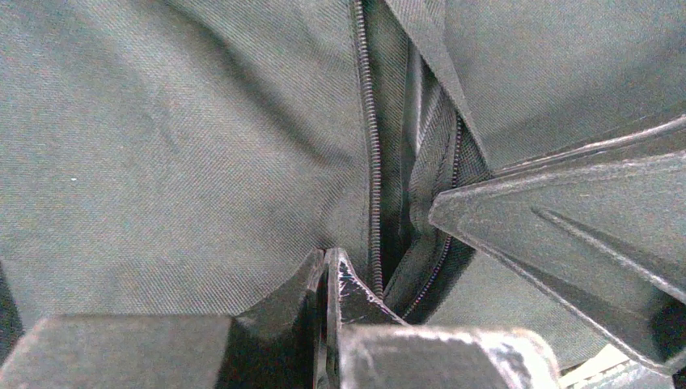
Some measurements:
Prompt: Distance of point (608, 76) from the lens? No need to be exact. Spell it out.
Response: seven inches

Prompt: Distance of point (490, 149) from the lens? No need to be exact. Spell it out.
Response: seven inches

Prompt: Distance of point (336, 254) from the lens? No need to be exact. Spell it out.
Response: five inches

